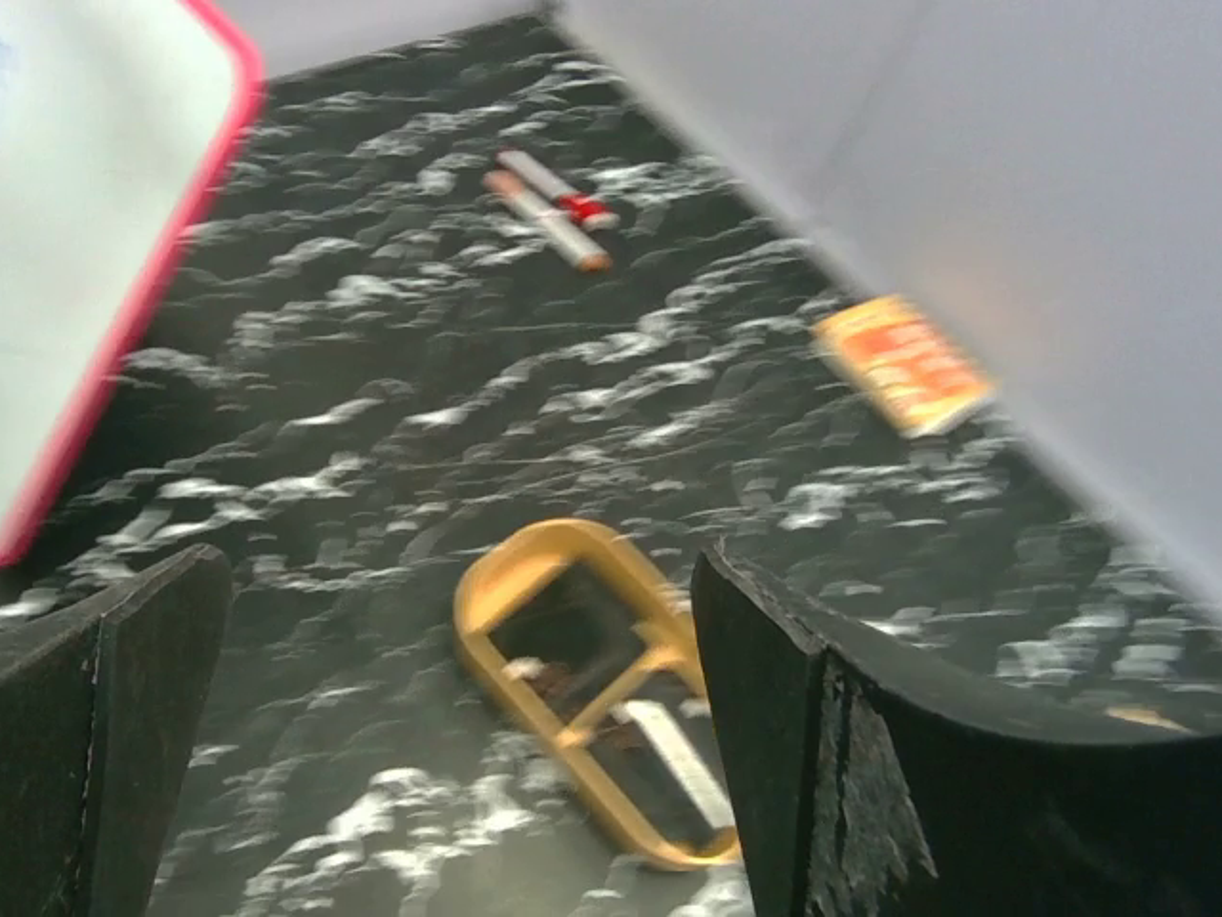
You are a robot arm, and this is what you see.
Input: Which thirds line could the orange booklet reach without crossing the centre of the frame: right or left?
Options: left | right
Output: right
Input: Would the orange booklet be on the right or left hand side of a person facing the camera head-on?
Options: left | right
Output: left
